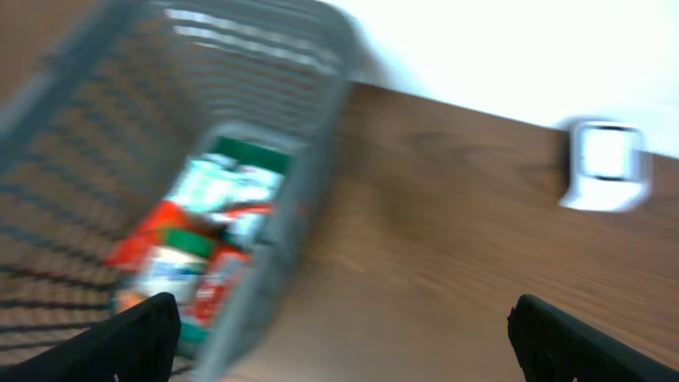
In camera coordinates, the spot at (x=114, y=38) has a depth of 0.382 m.
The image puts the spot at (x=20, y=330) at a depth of 0.341 m.
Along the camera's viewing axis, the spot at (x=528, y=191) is 0.576 m out.
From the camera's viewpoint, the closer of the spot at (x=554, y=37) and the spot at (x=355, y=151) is the spot at (x=554, y=37).
